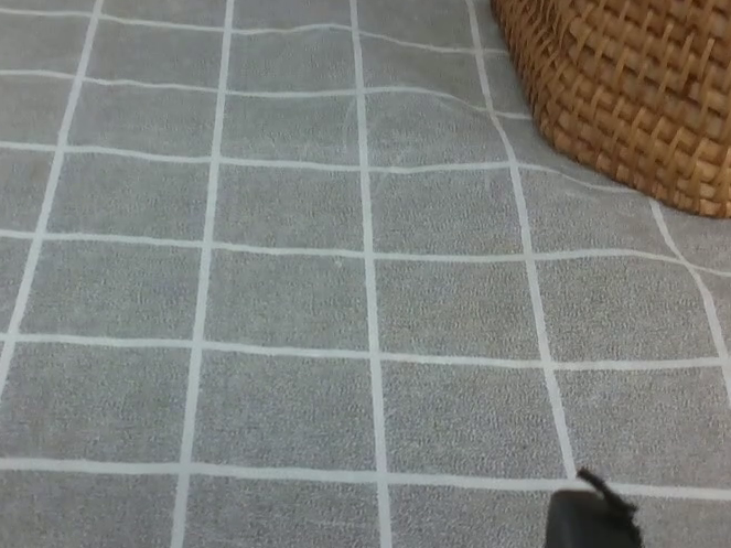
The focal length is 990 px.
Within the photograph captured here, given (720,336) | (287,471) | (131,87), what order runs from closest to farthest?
1. (287,471)
2. (720,336)
3. (131,87)

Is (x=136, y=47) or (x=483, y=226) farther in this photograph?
(x=136, y=47)

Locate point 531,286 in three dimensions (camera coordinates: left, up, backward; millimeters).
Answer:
(-48, -4, -293)

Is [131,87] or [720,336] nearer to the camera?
[720,336]

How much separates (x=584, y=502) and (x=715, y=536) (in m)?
0.149

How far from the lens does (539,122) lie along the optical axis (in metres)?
0.348

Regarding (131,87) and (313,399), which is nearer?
(313,399)

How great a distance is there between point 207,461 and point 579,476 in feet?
0.298

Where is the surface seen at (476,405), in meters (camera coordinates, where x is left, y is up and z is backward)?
(-0.029, -0.034, -0.258)

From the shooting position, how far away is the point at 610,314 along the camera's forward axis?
0.289 metres

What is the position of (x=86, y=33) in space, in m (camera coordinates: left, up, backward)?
(0.101, 0.087, -0.360)

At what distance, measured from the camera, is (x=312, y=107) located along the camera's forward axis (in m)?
0.345

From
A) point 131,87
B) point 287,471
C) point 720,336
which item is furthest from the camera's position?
point 131,87

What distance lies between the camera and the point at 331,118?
341 millimetres

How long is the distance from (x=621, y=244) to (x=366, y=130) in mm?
92

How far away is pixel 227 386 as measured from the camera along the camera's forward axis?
0.826 ft

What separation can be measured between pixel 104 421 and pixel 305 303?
0.066 meters

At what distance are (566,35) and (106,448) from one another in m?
0.198

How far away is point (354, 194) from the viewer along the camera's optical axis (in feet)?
1.028

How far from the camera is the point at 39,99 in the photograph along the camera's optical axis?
0.329 meters

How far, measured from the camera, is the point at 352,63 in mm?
367

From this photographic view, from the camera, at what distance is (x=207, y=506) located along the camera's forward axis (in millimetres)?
226
